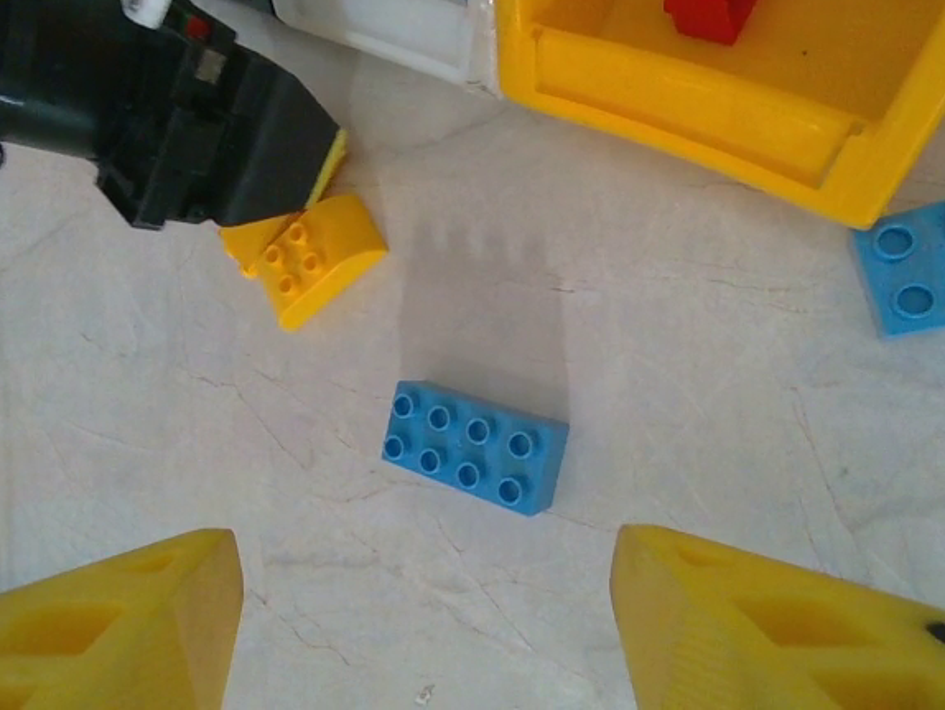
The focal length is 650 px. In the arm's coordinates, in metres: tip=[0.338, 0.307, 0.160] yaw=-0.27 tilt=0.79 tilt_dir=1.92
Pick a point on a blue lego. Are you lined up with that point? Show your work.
Blue lego: at (474, 445)
Where the gripper would land if lowered vertically: (641, 477)
Gap right in the picture ≈ -0.053 m
Gap up in the picture ≈ 0.011 m
Picture right, in the arm's axes = (cos(yaw), sin(yaw)) = (cos(-0.27), sin(-0.27)) = (0.964, -0.267)
Picture up, in the arm's axes = (-sin(yaw), cos(yaw)) = (0.267, 0.964)
Move = gap right × picture right + gap up × picture up = -0.053 × (0.964, -0.267) + 0.011 × (0.267, 0.964) = (-0.048, 0.025) m
New position = tip + move = (0.338, 0.307) + (-0.048, 0.025) = (0.290, 0.332) m
Length of the move = √((-0.048)² + 0.025²) = 0.054 m
Lined up (within 0.02 m)? 0.054 ≥ 0.02, so no
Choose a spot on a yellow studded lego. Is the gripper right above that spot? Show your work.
Yellow studded lego: at (303, 257)
Where the gripper would land if lowered vertically: (641, 477)
Gap right in the picture ≈ -0.130 m
Gap up in the picture ≈ 0.088 m
Picture right, in the arm's axes = (cos(yaw), sin(yaw)) = (cos(-0.27), sin(-0.27)) = (0.964, -0.267)
Picture up, in the arm's axes = (-sin(yaw), cos(yaw)) = (0.267, 0.964)
Move = gap right × picture right + gap up × picture up = -0.130 × (0.964, -0.267) + 0.088 × (0.267, 0.964) = (-0.102, 0.120) m
New position = tip + move = (0.338, 0.307) + (-0.102, 0.120) = (0.236, 0.427) m
Length of the move = √((-0.102)² + 0.120²) = 0.157 m
Lined up (within 0.02 m)? 0.157 ≥ 0.02, so no
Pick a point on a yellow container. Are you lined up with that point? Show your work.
Yellow container: at (685, 101)
Where the gripper would land if lowered vertically: (641, 477)
Gap right in the picture ≈ 0.027 m
Gap up in the picture ≈ 0.107 m
Picture right, in the arm's axes = (cos(yaw), sin(yaw)) = (cos(-0.27), sin(-0.27)) = (0.964, -0.267)
Picture up, in the arm's axes = (-sin(yaw), cos(yaw)) = (0.267, 0.964)
Move = gap right × picture right + gap up × picture up = 0.027 × (0.964, -0.267) + 0.107 × (0.267, 0.964) = (0.055, 0.096) m
New position = tip + move = (0.338, 0.307) + (0.055, 0.096) = (0.393, 0.403) m
Length of the move = √(0.055² + 0.096²) = 0.111 m
Lined up (within 0.02 m)? 0.111 ≥ 0.02, so no
